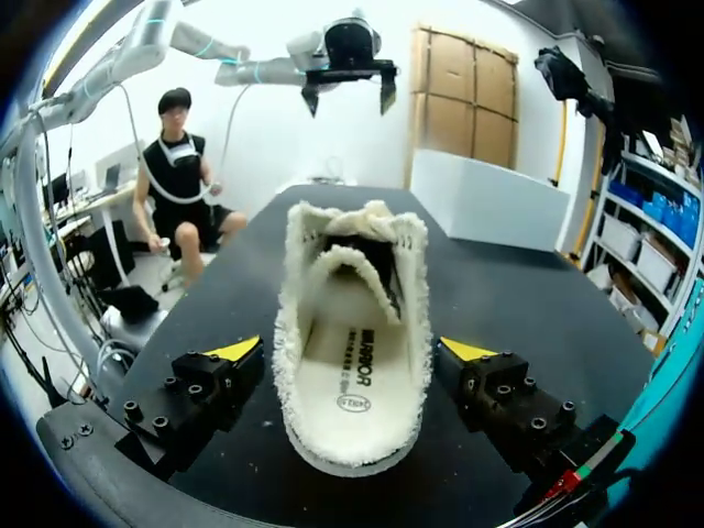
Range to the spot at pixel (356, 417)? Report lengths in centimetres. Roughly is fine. Approx. 10 cm
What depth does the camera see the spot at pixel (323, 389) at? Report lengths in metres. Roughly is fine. Approx. 0.11 m
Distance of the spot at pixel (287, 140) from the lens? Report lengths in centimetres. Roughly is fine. Approx. 140 cm
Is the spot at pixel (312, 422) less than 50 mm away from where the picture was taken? Nope
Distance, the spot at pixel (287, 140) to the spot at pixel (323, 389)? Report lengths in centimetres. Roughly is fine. Approx. 163 cm
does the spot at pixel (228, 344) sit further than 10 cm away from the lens Yep
